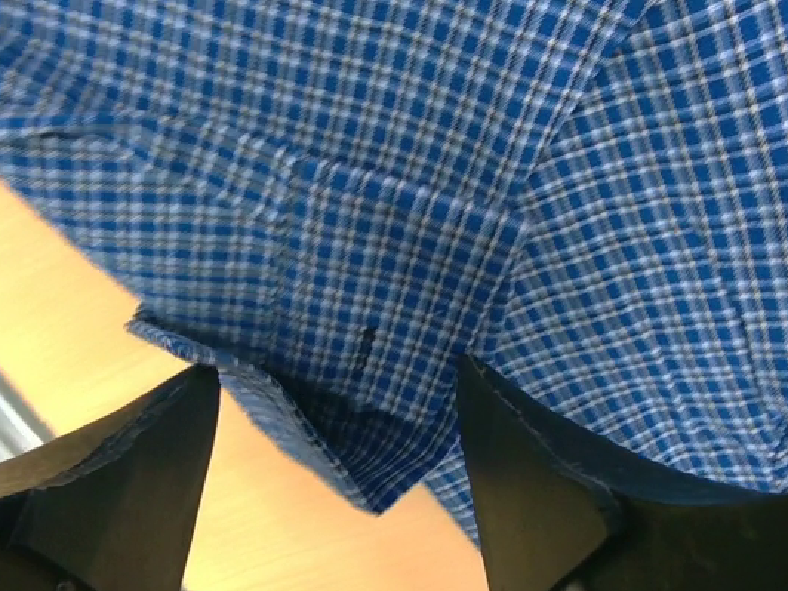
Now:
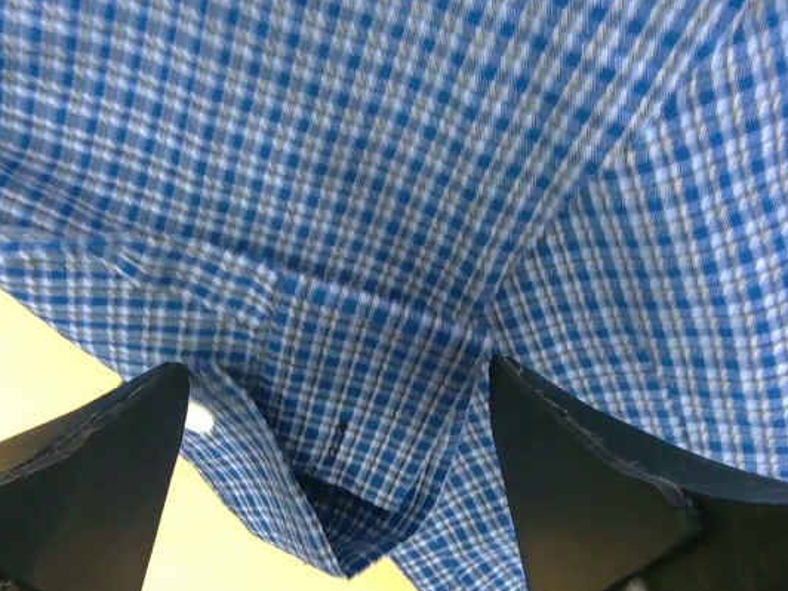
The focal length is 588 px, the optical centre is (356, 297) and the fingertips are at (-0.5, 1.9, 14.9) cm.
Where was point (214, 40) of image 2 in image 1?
out of view
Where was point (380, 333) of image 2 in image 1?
[407, 222]
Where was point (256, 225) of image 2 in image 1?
[273, 115]
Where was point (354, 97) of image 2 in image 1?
out of view
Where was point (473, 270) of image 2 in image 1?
[506, 147]
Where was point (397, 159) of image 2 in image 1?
[421, 27]
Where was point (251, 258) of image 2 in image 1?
[268, 143]
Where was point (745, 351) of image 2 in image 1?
out of view
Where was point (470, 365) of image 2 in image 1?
[505, 253]
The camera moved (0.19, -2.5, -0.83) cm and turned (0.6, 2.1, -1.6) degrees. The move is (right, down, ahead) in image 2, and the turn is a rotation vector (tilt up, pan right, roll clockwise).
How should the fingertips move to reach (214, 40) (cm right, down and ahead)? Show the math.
Match in image 1: out of view, so can't triangulate
Depth: about 13.0 cm
Right of the camera = (x - centre x) * depth / focal length = (214 - 356) * 13.0 / 588 = -3.1 cm
Down from the camera = (y - centre y) * depth / focal length = (40 - 297) * 13.0 / 588 = -5.7 cm
From the fingertips = (right, down, depth) - fingertips = (-3.1, -5.7, 13.0) - (-0.5, 1.9, 14.9) = (-2.6, -7.6, -1.9) cm
If I closed now, would that point be between the fingertips? no
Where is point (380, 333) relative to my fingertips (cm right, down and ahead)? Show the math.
Match in image 1: (407, 222)
Lens distortion: small
Without the rotation = (407, 222) rotated by (-0.6, -2.1, 1.6) degrees = (387, 230)
Shift in y = 230 - 333 = -103 px
Pixels from centre = 230 - 297 = -67 px
Depth = (focal length * move down - pixels from centre * move ahead) / shift = (588 * (-2.5) - (-67) * (-0.83)) / (-103) = (-1470 - 55.61) / (-103) = -1525.61 / (-103) = 14.8 cm
Right of the camera = (x - centre x) * depth / focal length = (380 - 356) * 14.8 / 588 = 0.6 cm
Down from the camera = (y - centre y) * depth / focal length = (333 - 297) * 14.8 / 588 = 0.9 cm
From the fingertips = (right, down, depth) - fingertips = (0.6, 0.9, 14.8) - (-0.5, 1.9, 14.9) = (1.1, -1.0, -0.1) cm
If I closed now, would that point be between the fingertips? maybe
